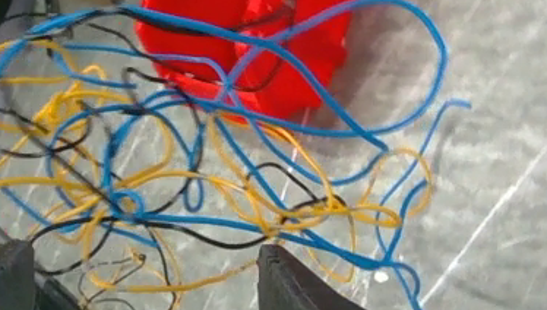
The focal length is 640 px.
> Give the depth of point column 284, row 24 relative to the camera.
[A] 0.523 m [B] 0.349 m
B
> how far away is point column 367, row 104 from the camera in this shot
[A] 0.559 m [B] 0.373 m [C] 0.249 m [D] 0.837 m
B
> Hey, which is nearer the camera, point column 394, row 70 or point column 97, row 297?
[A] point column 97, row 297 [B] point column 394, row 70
B
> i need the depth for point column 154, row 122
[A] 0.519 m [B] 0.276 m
A
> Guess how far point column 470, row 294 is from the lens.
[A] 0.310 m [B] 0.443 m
A
